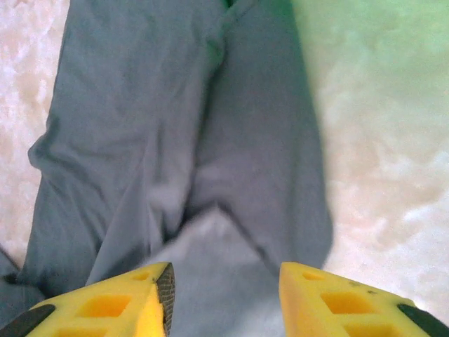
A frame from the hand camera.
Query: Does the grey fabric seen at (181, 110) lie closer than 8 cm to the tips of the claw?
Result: Nope.
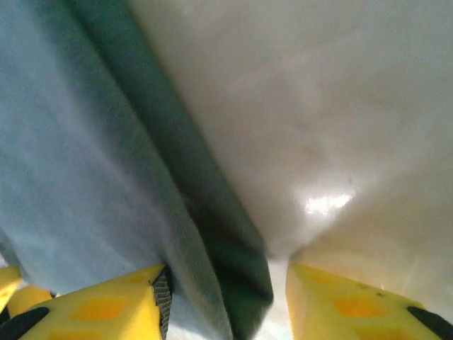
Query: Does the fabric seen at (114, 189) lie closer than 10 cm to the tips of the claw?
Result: Yep.
